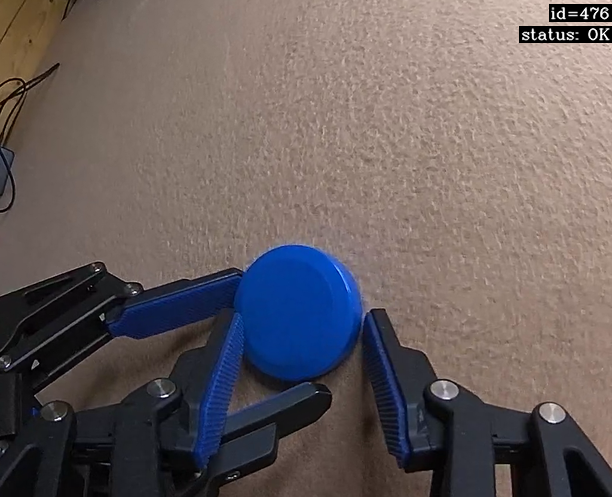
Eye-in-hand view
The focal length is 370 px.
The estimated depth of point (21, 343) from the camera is ten centimetres.
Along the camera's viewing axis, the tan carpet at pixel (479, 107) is twelve centimetres out.
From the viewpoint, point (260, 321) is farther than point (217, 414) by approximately five centimetres.
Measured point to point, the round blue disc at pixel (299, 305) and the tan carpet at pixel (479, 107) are ten centimetres apart.
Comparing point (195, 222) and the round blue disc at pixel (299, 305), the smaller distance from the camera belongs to the round blue disc at pixel (299, 305).
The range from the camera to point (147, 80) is twenty-three centimetres.
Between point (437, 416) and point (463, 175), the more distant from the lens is point (463, 175).
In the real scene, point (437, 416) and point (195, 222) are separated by fourteen centimetres, point to point.
